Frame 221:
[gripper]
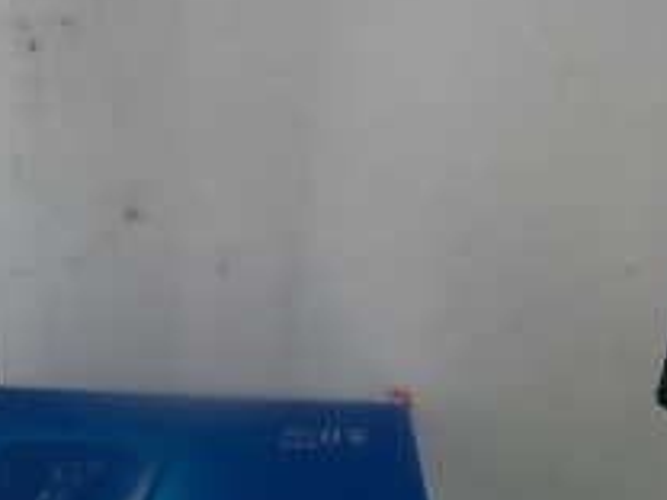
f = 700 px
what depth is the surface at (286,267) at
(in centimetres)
Looks like 28.6 cm.

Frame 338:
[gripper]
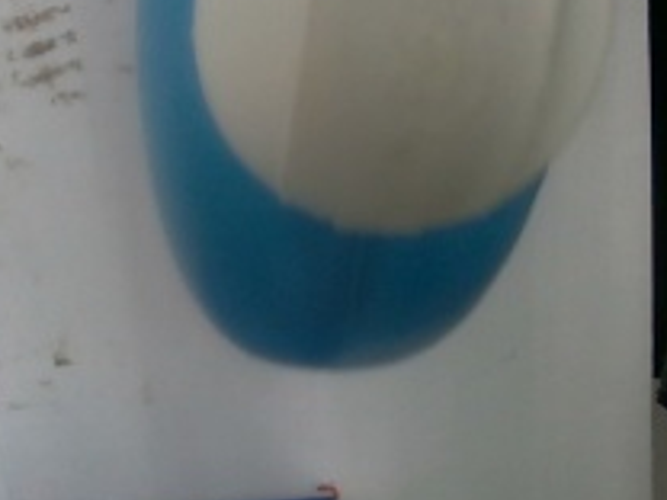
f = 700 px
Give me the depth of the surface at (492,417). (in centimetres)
About 32.3 cm.

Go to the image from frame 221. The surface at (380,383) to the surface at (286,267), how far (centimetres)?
Around 6.5 cm.

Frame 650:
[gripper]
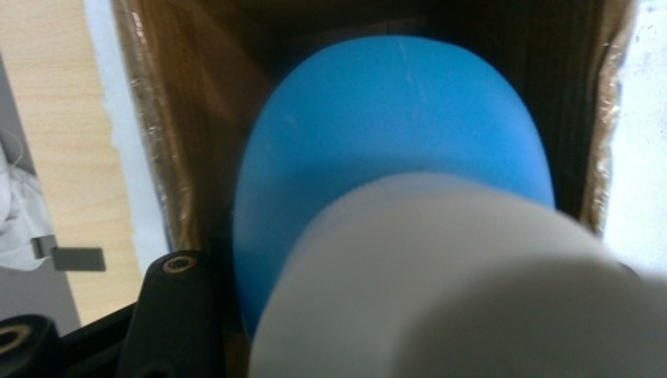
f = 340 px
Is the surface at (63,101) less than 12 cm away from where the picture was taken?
No.

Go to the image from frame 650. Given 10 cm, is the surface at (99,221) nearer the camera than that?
No.

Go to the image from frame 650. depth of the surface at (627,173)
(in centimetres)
I'd say 23.1 cm.

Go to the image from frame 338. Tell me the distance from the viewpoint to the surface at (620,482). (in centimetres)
Looks like 33.6 cm.

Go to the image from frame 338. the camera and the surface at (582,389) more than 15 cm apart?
Yes.

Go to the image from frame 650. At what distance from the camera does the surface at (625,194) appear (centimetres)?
About 23.4 cm from the camera.

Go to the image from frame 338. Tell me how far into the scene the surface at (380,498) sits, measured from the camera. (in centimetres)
Maybe 33.1 cm.

